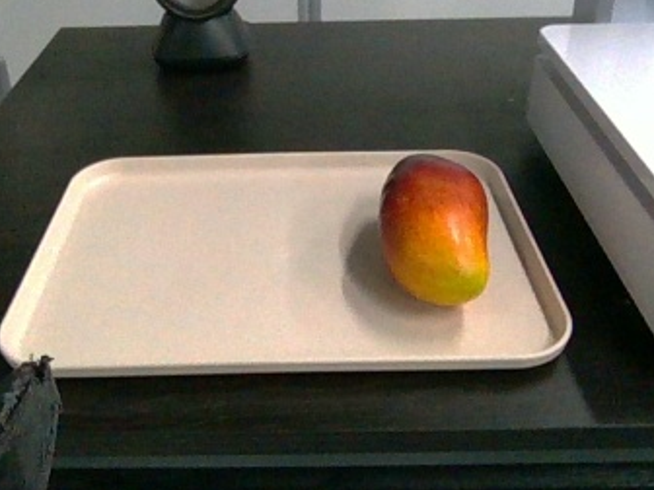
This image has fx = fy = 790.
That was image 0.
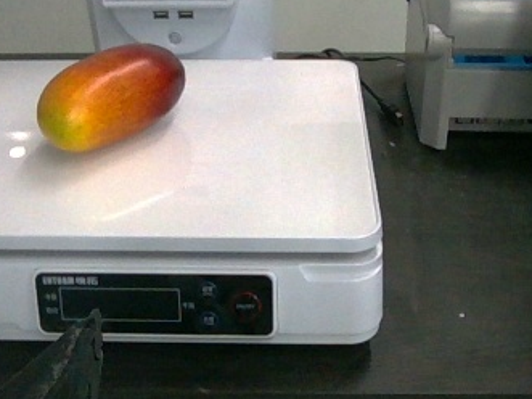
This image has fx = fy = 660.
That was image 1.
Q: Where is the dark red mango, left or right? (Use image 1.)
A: left
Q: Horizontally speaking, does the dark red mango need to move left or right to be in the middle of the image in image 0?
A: left
